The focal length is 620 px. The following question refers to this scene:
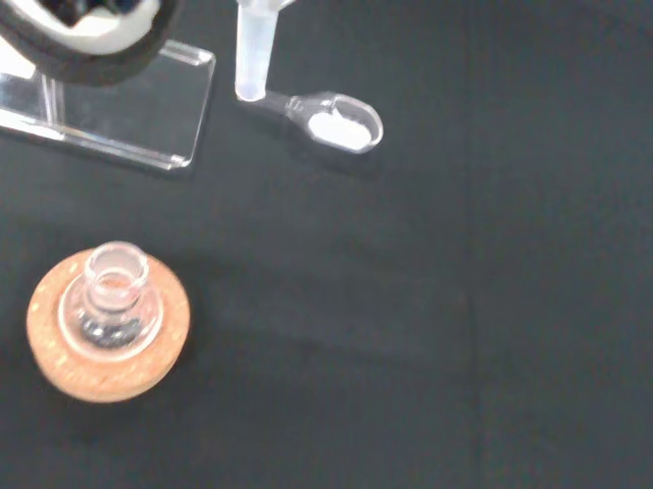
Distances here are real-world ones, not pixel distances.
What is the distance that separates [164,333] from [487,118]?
0.329 meters

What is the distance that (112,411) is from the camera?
1.092 feet

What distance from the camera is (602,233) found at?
0.513 meters

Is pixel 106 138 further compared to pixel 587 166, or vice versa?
pixel 587 166

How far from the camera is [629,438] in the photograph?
440 mm

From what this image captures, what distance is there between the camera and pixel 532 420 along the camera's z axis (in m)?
0.418

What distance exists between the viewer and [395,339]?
407mm

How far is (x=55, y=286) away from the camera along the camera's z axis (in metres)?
0.319

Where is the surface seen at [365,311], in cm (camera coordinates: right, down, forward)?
(2.4, 4.3, 40.9)

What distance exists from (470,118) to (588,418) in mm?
247

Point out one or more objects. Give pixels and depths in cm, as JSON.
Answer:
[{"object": "flask", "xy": [110, 301], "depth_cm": 28.5}]

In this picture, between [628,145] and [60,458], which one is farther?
[628,145]

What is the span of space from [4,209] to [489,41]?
419 mm

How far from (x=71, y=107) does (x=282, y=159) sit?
0.138m

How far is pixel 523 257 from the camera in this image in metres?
0.474

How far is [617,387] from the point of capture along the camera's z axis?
45.5 cm

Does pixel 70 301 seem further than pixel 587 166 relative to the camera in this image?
No

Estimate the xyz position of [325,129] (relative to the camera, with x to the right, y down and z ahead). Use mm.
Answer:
(-3, -85, 455)
